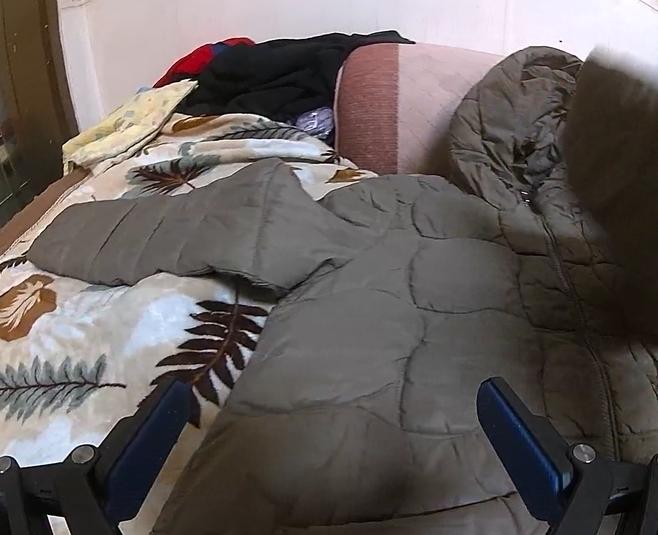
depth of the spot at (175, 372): 205 millimetres
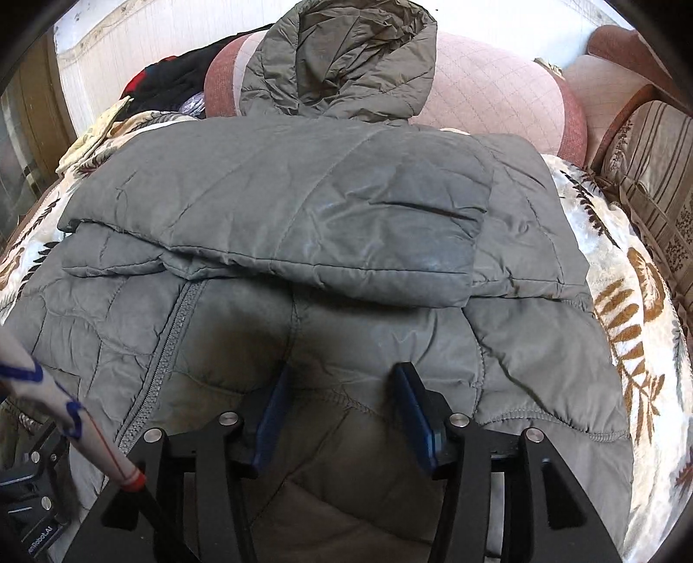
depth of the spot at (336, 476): 84 millimetres
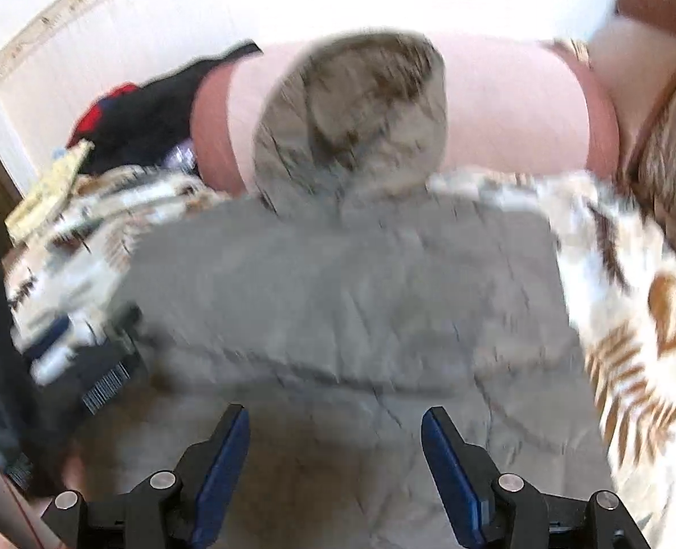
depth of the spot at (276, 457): 248 millimetres
